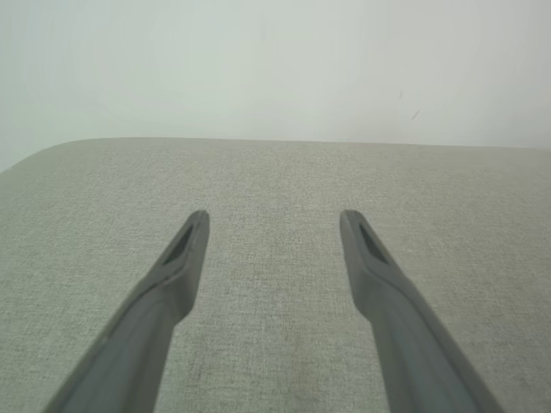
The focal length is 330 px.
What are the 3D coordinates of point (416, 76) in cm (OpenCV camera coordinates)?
(24.5, -22.5, 56.4)

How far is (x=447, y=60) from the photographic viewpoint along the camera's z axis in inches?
21.64

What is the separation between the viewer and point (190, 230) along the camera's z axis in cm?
10.1

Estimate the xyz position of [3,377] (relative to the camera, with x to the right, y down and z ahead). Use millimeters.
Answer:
(-158, 99, 178)

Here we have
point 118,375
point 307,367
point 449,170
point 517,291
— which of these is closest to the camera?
point 118,375

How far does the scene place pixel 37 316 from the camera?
0.209 m

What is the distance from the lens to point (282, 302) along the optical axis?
0.216 m

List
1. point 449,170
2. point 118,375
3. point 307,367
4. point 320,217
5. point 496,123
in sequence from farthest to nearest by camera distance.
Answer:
point 496,123 > point 449,170 > point 320,217 > point 307,367 > point 118,375

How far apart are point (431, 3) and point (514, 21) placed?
5.69 inches

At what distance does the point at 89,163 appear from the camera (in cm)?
39.5

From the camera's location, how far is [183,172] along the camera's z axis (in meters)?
0.364

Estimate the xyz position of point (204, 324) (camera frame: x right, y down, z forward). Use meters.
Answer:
(-0.044, 0.075, 0.204)

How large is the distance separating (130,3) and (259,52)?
217 millimetres

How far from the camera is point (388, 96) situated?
1.905ft

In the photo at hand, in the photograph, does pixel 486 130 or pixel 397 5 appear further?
pixel 486 130

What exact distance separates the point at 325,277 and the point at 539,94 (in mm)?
612

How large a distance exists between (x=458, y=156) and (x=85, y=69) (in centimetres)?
60.8

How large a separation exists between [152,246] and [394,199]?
0.727ft

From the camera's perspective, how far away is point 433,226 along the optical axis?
27.7cm

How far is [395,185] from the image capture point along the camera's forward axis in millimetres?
334

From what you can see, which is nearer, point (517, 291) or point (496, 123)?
point (517, 291)

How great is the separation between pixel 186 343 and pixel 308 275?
93 mm

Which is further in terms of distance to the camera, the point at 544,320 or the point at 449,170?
the point at 449,170
